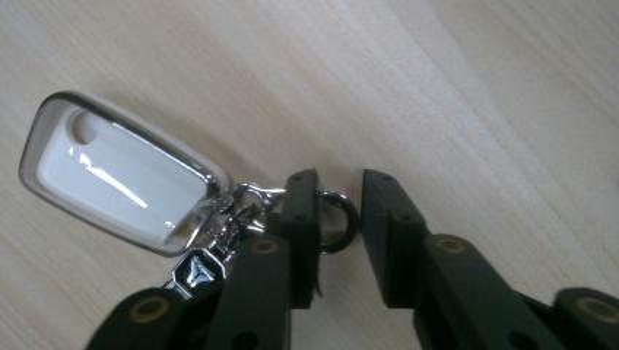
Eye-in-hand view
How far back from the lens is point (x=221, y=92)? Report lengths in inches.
around 4.8 in

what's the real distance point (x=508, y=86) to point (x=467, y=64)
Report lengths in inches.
around 0.7 in

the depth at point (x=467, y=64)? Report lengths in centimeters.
around 11.3 cm

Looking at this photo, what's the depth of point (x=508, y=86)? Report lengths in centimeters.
around 11.3 cm

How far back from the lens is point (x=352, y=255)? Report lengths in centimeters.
around 12.7 cm

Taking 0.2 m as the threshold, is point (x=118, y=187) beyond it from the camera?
no

